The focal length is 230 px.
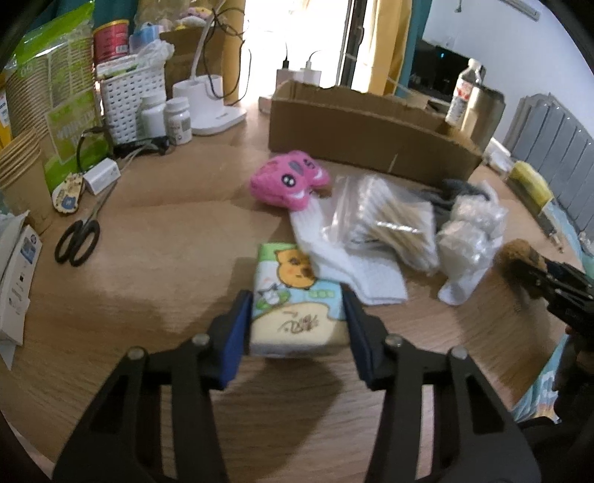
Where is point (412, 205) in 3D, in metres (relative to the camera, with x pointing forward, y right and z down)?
(0.162, 0.092, -0.027)

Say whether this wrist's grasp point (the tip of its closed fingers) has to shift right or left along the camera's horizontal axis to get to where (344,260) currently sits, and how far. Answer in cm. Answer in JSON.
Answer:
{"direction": "right", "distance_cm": 2.7}

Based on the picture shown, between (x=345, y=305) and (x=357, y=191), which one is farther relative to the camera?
(x=357, y=191)

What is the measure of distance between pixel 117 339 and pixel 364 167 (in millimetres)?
286

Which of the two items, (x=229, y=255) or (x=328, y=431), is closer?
(x=328, y=431)

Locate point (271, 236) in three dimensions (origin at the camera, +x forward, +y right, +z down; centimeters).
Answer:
(16.9, -1.8, -0.3)

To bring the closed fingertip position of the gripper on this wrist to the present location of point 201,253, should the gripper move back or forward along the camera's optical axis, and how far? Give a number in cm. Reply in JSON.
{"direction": "forward", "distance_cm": 2.2}

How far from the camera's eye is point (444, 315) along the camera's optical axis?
13.5cm

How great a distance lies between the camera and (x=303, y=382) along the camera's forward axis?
0.10 meters

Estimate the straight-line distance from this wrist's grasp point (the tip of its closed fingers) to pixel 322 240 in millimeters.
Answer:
38

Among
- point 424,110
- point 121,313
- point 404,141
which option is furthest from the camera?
point 424,110

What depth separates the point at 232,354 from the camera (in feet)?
0.25

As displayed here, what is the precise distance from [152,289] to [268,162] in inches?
5.36

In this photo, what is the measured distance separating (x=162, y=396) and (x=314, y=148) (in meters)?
0.26

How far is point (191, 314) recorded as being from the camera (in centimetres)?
12.3

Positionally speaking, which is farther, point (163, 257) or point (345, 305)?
point (163, 257)

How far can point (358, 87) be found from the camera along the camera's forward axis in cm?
107.7

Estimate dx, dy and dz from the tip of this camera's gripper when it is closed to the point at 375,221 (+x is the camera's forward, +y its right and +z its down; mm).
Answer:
(14, 53, -47)

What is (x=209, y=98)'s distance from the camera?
0.914ft

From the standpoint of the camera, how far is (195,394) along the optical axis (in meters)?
0.05

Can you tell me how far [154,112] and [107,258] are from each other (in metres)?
0.20

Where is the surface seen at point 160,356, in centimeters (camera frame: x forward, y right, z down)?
(6.6, -5.0, 4.3)

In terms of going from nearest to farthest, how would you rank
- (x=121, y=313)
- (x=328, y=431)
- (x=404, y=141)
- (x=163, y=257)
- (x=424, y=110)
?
1. (x=328, y=431)
2. (x=121, y=313)
3. (x=163, y=257)
4. (x=404, y=141)
5. (x=424, y=110)

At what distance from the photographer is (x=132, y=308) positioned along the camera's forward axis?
0.384ft

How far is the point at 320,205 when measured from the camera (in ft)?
0.60

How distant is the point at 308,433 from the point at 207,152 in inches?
11.10

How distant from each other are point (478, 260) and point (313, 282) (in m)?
0.12
